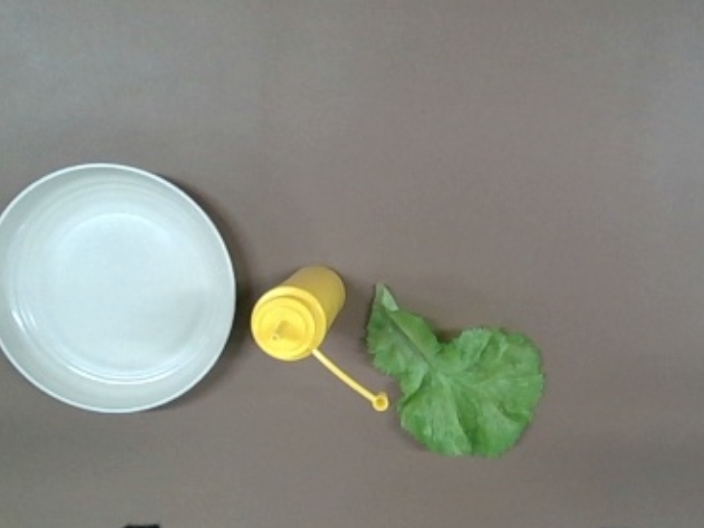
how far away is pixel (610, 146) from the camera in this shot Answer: 22.6 in
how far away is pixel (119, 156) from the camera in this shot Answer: 24.1 in
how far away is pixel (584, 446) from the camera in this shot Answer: 23.9 in
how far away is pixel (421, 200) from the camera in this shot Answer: 23.4 in
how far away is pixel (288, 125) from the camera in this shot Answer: 23.5 in
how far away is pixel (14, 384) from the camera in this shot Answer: 25.4 in
